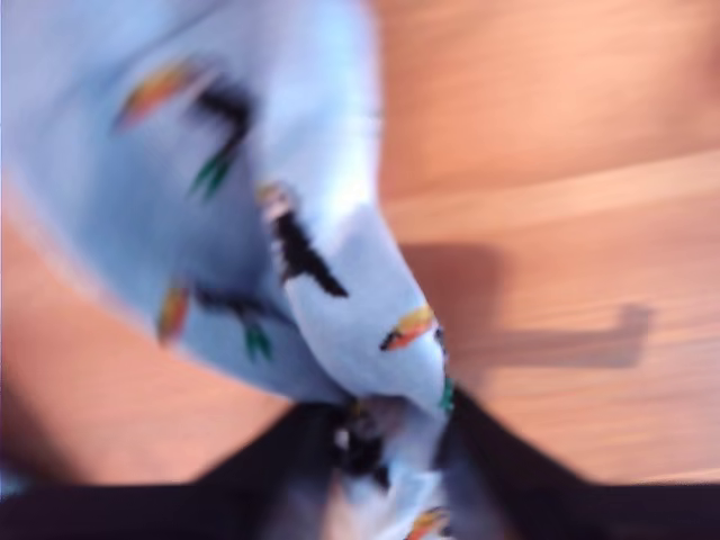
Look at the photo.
sensor-to-pixel column 115, row 426 distance (cm) = 14.6
depth to pixel column 405, row 89 (cm) = 9.9
lens-to-pixel column 126, row 232 distance (cm) = 10.9
pixel column 57, row 302–pixel column 126, row 232 distance (cm) = 3.5
measured depth of pixel column 489, row 326 (cm) = 12.3
closest to lens, pixel column 504, row 253 or pixel column 528, row 460 = pixel column 528, row 460
pixel column 57, row 302 depth estimate (cm) = 12.7
pixel column 405, row 89 to pixel column 504, row 253 straight line (cm) = 4.2
